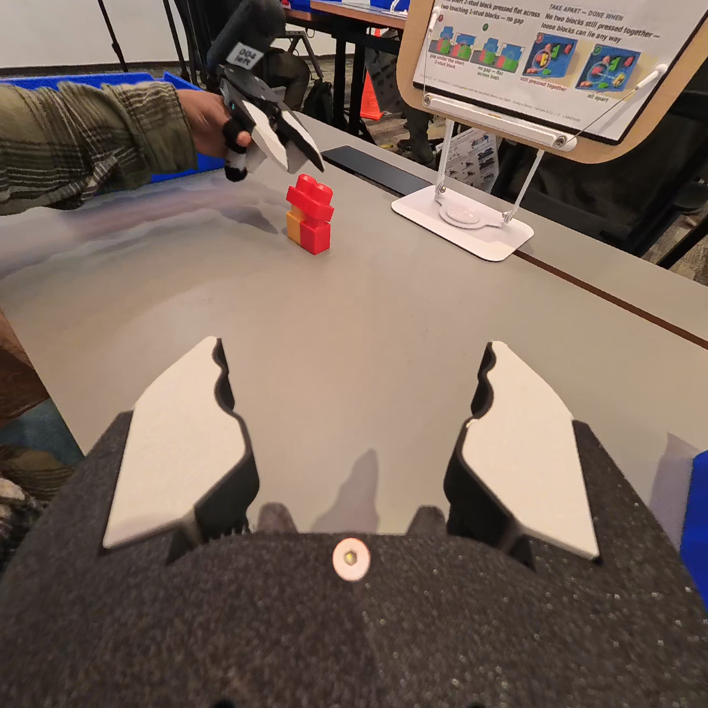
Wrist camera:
Of the wood-backed instruction board located at [544, 69] and the flat black slab located at [377, 172], which sits deeper in the scene? Format: JSON
Answer:
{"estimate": "flat black slab"}
What depth would a depth sensor at the camera report for the red single block located at [316, 237] (cm)? Format: JSON
Answer:
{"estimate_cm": 41.4}
How far away does the striped sleeve located at [88, 141] sit from the point where this was shot (cm)? Format: JSON
Answer:
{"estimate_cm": 31.9}
i need the depth for the surface at [405, 562]
I need it in cm. Format: JSON
Answer:
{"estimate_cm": 4.9}
Estimate the camera's range to the surface at [33, 579]. I need it in cm. Format: JSON
Answer:
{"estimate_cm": 4.9}
How far into the scene is the surface at [530, 602], counting from the camera (cm)? Format: JSON
Answer:
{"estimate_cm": 4.5}
Please determine how far apart the red single block located at [316, 237] and the flat black slab located at [377, 172] are. I need it in cm. Format: JSON
Answer:
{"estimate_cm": 33.3}
how far is the striped sleeve located at [88, 141] from the surface at [472, 621] in real life
I need it in cm. Format: JSON
Answer:
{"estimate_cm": 48.9}
